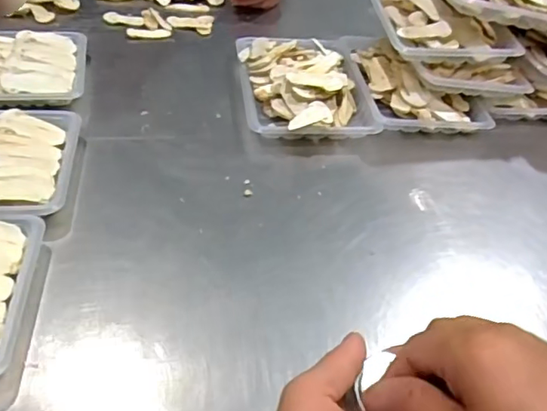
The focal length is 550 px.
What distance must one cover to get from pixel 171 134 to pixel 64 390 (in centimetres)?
29.2

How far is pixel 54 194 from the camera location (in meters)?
0.470

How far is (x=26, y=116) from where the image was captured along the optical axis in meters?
0.537

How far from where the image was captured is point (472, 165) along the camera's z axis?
1.936 feet

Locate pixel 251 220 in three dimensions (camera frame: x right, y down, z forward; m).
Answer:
(-0.020, 0.014, 0.499)

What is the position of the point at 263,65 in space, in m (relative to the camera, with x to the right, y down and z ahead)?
(-0.011, -0.161, 0.631)

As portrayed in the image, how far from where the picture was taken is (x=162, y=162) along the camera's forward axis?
544 mm

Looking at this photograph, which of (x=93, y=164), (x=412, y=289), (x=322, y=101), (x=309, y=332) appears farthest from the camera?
(x=322, y=101)

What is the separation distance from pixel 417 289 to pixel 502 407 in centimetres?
23.9

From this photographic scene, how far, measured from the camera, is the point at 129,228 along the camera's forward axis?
47.1cm

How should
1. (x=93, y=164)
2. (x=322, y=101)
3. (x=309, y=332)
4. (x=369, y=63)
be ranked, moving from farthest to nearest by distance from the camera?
(x=369, y=63), (x=322, y=101), (x=93, y=164), (x=309, y=332)

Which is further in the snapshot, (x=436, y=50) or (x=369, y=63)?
(x=369, y=63)

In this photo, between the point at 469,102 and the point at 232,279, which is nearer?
the point at 232,279

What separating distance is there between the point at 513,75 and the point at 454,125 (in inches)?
3.76

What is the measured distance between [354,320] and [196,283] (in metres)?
0.128

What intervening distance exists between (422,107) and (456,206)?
135 millimetres

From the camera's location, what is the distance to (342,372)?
0.283 m

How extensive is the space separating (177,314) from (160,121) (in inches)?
9.99

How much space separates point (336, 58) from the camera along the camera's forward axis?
64.1 cm

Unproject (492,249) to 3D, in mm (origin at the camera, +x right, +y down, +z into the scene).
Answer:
(205, 42, 506)

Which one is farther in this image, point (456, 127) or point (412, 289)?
point (456, 127)

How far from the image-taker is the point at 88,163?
53.2 cm

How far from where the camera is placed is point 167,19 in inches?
30.08
